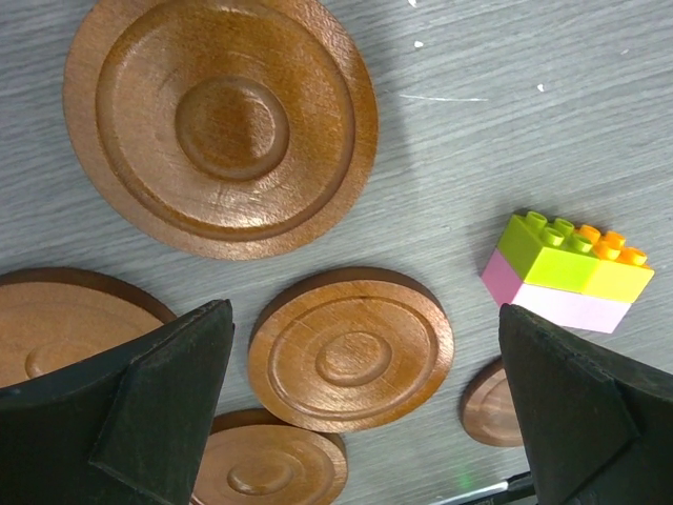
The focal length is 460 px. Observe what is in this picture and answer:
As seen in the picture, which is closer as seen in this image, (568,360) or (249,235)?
(568,360)

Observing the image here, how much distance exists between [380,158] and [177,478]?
0.136m

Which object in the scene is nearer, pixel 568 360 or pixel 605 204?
pixel 568 360

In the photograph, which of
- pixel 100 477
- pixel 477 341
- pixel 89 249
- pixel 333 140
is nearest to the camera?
pixel 100 477

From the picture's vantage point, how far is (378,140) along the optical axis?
175 millimetres

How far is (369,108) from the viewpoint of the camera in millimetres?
168

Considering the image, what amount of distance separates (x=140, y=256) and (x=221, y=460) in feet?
0.453

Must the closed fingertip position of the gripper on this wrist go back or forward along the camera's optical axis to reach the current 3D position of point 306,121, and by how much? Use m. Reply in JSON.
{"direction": "forward", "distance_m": 0.023}

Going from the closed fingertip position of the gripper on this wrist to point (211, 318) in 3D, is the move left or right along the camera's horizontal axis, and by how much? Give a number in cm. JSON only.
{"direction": "left", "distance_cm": 4.5}

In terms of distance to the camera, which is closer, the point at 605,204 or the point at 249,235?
the point at 249,235

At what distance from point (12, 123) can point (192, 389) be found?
0.414 ft

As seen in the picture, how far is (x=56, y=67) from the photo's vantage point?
0.539 ft

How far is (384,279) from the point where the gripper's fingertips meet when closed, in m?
0.068

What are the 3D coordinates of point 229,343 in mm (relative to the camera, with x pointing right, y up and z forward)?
(-34, -30, 151)

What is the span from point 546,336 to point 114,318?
7.18 inches

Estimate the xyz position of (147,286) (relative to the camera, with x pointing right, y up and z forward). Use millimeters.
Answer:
(-86, -16, 214)

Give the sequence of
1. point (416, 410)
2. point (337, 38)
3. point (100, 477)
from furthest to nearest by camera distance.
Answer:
1. point (416, 410)
2. point (337, 38)
3. point (100, 477)

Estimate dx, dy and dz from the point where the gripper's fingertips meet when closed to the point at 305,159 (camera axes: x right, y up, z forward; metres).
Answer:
(-0.021, 0.055, 0.031)

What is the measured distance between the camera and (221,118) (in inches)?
6.80

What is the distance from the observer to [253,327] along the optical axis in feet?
0.759

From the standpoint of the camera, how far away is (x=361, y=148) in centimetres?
17.7

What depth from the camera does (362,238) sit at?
21.2 cm

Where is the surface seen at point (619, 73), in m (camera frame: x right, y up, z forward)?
(0.119, 0.075, 0.181)

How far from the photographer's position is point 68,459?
73 mm

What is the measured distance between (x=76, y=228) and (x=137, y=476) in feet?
0.444

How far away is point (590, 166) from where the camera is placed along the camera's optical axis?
0.665 feet

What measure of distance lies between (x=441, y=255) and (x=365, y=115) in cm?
8.4
